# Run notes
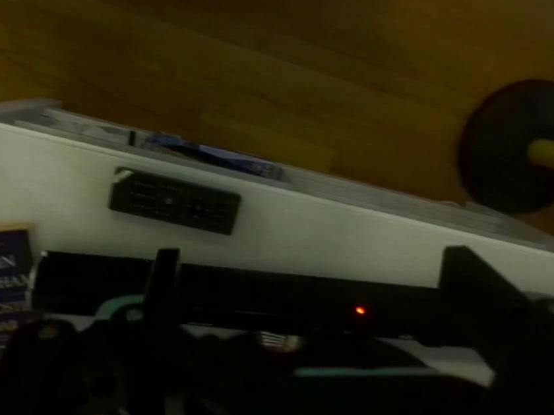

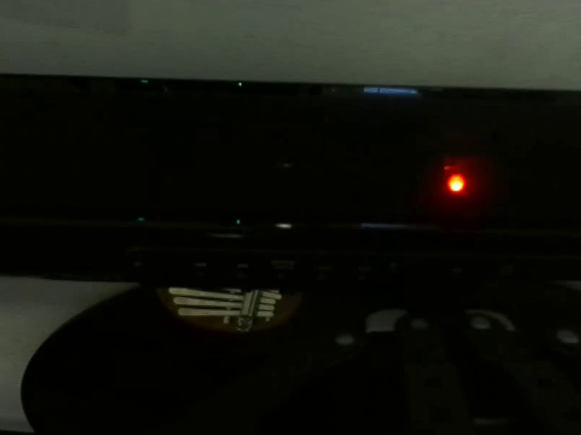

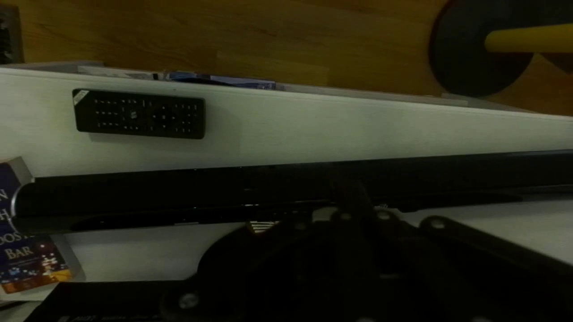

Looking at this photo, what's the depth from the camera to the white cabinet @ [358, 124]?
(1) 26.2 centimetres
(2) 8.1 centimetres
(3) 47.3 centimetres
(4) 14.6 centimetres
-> (3)
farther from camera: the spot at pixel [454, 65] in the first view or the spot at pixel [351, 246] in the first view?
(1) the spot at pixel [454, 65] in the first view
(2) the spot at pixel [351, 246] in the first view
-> (1)
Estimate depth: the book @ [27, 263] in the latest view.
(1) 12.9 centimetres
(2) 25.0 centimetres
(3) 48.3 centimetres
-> (3)
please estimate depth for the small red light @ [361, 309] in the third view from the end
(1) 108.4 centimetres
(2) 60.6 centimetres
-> (2)
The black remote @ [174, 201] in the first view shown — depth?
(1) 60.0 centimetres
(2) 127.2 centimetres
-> (1)
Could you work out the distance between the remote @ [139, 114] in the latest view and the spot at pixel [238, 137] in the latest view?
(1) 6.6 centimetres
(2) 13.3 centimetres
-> (2)
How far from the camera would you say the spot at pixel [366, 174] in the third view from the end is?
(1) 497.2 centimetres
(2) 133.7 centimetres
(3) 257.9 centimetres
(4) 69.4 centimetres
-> (2)
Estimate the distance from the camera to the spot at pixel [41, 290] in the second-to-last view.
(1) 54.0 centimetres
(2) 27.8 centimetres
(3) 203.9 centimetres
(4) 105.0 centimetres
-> (2)
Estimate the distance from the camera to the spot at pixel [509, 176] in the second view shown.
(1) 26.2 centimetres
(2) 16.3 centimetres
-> (2)
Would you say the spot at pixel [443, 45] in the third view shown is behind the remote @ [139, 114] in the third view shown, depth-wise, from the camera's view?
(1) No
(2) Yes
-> (2)
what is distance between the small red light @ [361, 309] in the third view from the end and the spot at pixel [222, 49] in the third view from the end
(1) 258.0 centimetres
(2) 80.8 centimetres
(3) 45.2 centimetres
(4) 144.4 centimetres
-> (2)
